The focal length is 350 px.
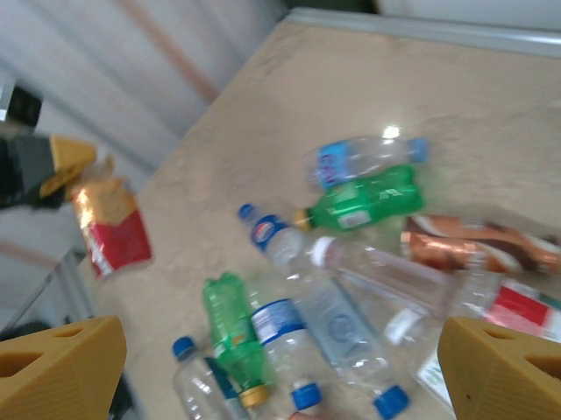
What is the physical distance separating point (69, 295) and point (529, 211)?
0.79 metres

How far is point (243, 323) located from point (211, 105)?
0.51 m

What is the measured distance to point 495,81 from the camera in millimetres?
456

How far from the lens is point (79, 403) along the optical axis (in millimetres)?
76

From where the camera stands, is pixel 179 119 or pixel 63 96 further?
pixel 179 119

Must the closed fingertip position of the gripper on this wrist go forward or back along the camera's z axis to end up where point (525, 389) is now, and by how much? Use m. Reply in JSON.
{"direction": "back", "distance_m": 0.031}

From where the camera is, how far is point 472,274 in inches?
12.38

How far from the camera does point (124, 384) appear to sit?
0.52m

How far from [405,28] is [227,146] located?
37.6 centimetres

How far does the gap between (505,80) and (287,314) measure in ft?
1.36

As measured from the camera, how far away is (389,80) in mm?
546

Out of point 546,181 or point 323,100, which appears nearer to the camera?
point 546,181

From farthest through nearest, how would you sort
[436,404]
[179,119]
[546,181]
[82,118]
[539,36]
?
[179,119]
[82,118]
[539,36]
[546,181]
[436,404]

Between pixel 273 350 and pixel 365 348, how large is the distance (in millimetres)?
101

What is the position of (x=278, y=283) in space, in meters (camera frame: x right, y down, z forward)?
(0.000, 0.096, 0.441)

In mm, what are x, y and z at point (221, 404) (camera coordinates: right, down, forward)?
(-66, 227, 396)

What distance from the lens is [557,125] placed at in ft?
1.29

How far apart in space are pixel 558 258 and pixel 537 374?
320 millimetres

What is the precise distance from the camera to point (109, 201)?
335mm

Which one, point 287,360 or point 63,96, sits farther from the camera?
point 63,96

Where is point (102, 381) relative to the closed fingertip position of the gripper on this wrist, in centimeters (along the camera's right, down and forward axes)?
(-4.4, 0.9, -0.9)

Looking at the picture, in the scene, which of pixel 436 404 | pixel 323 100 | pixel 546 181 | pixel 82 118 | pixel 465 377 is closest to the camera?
pixel 465 377

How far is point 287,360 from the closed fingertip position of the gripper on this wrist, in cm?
31.0

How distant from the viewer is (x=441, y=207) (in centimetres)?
41.5

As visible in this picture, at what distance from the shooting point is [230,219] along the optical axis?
575mm

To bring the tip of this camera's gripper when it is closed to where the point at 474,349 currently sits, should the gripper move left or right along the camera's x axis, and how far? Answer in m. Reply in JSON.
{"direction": "right", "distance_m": 0.044}

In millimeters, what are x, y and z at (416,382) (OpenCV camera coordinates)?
(140, 177, 347)
